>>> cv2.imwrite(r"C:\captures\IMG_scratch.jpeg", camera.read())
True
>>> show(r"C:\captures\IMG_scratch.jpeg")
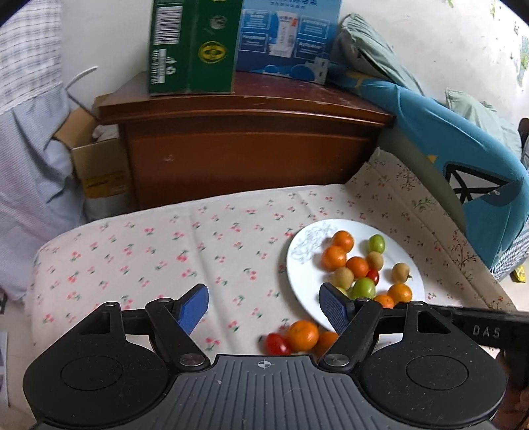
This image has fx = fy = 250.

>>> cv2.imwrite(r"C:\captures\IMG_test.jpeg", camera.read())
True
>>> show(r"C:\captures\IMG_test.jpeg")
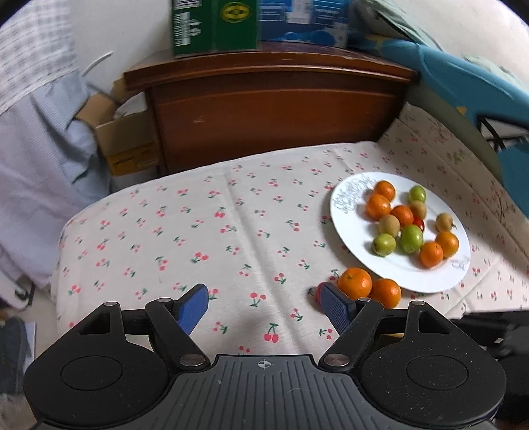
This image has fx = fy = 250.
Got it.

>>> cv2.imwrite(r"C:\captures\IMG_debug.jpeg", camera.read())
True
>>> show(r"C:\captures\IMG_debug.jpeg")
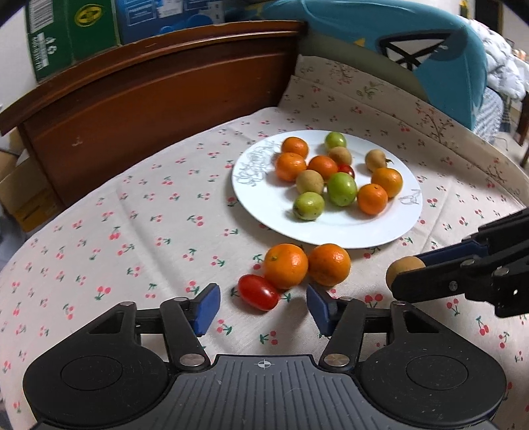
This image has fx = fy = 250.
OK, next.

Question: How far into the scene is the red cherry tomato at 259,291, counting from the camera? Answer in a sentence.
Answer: Judging by eye, the red cherry tomato at 259,291 is 161 mm from the camera.

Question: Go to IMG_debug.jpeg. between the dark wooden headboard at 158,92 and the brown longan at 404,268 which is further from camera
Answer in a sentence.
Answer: For the dark wooden headboard at 158,92 versus the brown longan at 404,268, the deeper object is the dark wooden headboard.

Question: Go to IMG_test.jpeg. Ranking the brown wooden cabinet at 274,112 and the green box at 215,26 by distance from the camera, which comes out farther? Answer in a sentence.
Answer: Of the brown wooden cabinet at 274,112 and the green box at 215,26, the more distant from the viewpoint is the brown wooden cabinet.

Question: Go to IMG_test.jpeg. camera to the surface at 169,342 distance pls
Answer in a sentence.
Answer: The distance between the lens and the surface at 169,342 is 70 mm.

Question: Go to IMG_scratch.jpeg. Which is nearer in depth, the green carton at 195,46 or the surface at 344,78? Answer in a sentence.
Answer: In the depth comparison of the green carton at 195,46 and the surface at 344,78, the closer one is the green carton at 195,46.

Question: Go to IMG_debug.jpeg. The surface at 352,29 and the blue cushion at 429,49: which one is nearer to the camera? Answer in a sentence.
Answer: Checking the surface at 352,29 against the blue cushion at 429,49, the one with less depth is the blue cushion at 429,49.

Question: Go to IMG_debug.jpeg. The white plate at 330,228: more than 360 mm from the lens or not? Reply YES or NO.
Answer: NO

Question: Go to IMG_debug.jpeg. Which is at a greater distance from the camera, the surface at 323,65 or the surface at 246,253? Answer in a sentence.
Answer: Of the pair the surface at 323,65 and the surface at 246,253, the one farther out is the surface at 323,65.

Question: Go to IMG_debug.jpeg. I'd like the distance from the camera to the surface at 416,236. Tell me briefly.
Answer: The depth of the surface at 416,236 is 204 mm.

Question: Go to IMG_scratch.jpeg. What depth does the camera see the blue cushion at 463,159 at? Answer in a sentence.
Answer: The depth at the blue cushion at 463,159 is 275 mm.

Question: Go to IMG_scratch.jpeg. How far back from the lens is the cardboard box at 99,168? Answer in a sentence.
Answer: Measured from the camera, the cardboard box at 99,168 is 422 mm away.

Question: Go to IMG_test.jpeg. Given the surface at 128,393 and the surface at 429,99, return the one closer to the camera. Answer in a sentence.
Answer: In the comparison between the surface at 128,393 and the surface at 429,99, the closer to the camera is the surface at 128,393.

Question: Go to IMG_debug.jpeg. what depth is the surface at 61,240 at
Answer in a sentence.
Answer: Relative to the camera, the surface at 61,240 sits at a depth of 212 mm.

